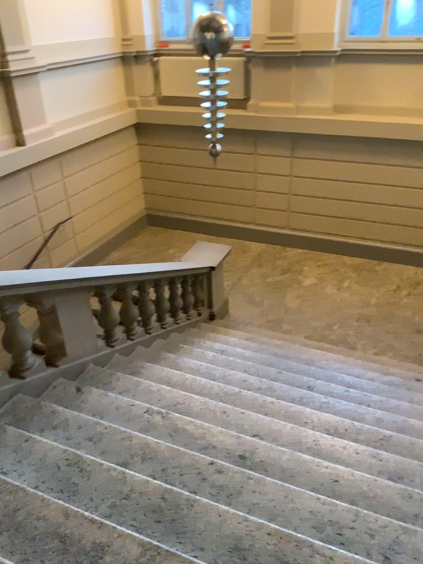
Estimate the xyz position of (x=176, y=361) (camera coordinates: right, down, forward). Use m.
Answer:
(-0.30, 0.76, 4.14)

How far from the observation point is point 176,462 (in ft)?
8.14

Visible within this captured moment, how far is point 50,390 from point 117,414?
20.3 inches

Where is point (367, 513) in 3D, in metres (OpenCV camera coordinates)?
(0.76, 1.15, 2.26)

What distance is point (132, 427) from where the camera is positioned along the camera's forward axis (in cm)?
280

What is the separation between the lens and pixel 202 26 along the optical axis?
457cm

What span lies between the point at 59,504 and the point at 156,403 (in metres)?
1.28

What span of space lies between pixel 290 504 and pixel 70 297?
2.03m

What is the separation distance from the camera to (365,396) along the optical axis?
387cm

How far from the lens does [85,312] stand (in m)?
3.60

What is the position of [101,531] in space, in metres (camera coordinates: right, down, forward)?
(-0.43, 1.01, 1.85)

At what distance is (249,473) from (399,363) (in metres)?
2.99

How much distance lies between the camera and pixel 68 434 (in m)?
2.63

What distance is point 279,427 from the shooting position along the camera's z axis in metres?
3.08

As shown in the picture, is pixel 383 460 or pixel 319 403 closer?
pixel 383 460

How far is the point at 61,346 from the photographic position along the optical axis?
11.2 feet

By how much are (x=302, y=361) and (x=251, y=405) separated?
1.41 meters

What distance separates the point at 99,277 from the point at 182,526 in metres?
1.96

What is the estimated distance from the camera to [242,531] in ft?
6.59
